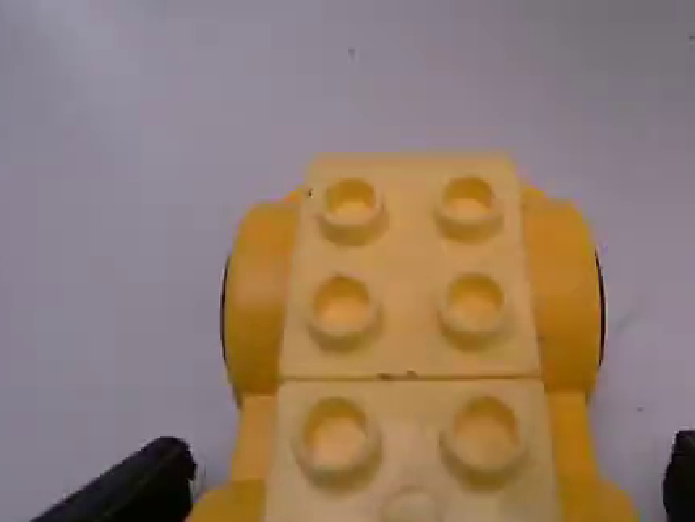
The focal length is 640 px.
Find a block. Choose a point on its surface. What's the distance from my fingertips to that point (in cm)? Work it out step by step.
Where the fingertips would meet: at (432, 470), depth ~ 9.5 cm
Block: at (413, 501), depth ~ 6.6 cm
Ahead = object depth - fingertip depth = 6.6 - 9.5 = -2.9 cm
Right of the fingertips ~ -0.2 cm
Down from the fingertips ~ -0.7 cm
Straight-line distance = sqrt(ahead**2 + right**2 + down**2) = sqrt((-2.9)**2 + (-0.2)**2 + (-0.7)**2) = 3.0 cm
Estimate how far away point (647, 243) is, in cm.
13.9
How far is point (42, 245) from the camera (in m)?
0.138
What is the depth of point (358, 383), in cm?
7.5
